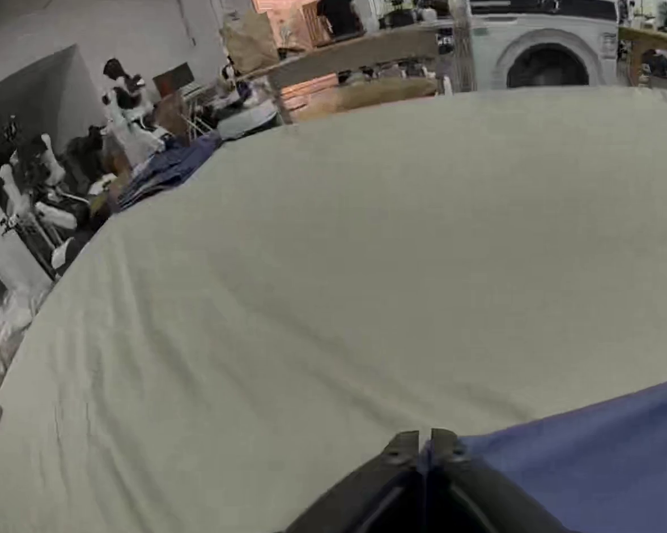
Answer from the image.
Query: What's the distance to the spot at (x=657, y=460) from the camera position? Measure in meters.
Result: 0.077 m
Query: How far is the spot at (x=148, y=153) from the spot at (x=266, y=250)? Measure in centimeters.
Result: 355.2 cm
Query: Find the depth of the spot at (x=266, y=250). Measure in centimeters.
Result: 34.1 cm
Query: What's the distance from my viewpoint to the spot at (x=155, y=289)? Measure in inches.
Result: 14.4 in
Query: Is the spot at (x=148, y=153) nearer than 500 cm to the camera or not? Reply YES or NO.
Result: YES
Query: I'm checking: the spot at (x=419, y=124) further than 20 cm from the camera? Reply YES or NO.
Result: YES
